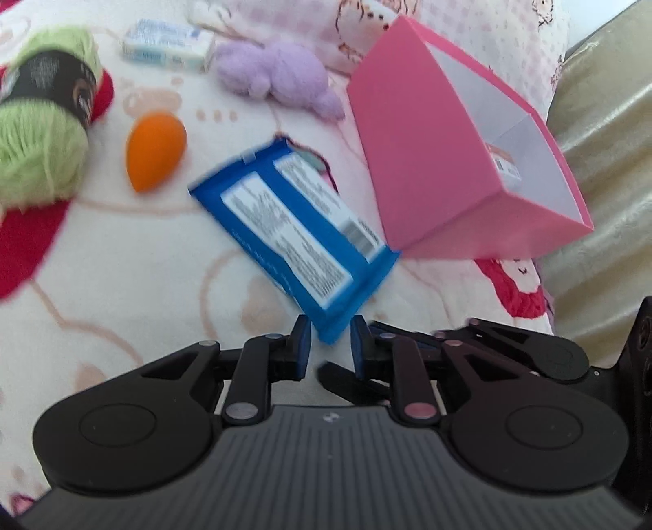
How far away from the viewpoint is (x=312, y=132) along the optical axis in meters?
0.252

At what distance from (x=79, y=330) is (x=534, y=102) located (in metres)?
0.679

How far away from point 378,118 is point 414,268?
0.447ft

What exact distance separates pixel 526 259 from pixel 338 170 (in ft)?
0.957

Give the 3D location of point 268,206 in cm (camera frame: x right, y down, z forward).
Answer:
(-3.8, -2.9, 19.0)

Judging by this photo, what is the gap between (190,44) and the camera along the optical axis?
0.649 ft

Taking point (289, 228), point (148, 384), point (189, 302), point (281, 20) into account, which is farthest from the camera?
point (281, 20)

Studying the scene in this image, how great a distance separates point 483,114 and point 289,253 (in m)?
0.359

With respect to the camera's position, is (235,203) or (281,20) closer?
(235,203)

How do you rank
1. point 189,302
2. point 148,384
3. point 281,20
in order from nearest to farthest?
point 148,384 < point 189,302 < point 281,20

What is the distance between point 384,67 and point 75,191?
26.6 cm

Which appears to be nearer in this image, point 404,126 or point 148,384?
point 148,384

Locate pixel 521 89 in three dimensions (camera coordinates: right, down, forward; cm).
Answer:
(33.5, -28.4, 39.3)

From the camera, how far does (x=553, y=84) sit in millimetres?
415

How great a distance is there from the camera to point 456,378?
75 mm

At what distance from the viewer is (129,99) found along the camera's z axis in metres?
0.178

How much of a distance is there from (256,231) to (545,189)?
0.402m

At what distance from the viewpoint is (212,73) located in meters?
0.223

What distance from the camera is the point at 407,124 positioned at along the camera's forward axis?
0.217m

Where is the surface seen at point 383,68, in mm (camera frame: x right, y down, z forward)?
(51, -169, 241)

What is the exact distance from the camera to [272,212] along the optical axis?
0.621ft

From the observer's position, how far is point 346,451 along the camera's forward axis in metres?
0.049
